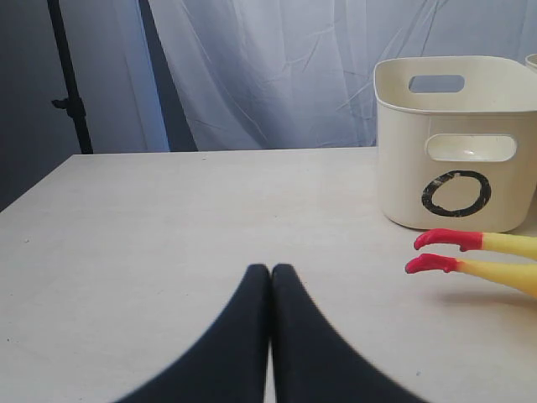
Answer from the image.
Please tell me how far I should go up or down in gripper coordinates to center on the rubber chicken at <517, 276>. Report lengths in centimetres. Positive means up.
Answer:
-12.5
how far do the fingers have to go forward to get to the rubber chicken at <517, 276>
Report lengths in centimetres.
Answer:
19.9
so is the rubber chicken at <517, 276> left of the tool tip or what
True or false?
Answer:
false
